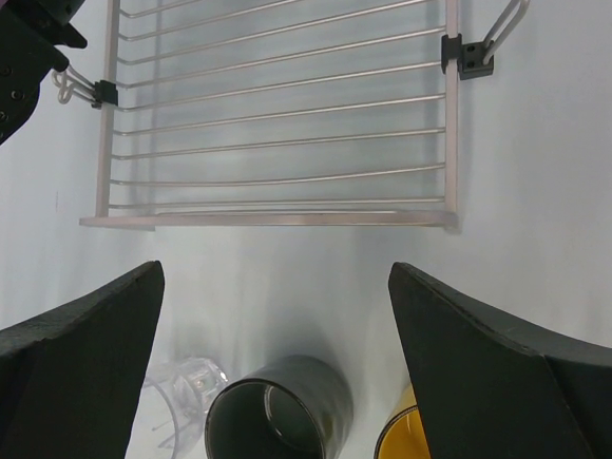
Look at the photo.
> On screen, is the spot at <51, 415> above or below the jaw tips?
Below.
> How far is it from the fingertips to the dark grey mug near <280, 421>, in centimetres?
25.4 cm.
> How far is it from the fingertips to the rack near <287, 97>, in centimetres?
25.8 cm.
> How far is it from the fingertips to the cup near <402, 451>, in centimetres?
19.0 cm.
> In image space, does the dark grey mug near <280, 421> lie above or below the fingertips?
Below.
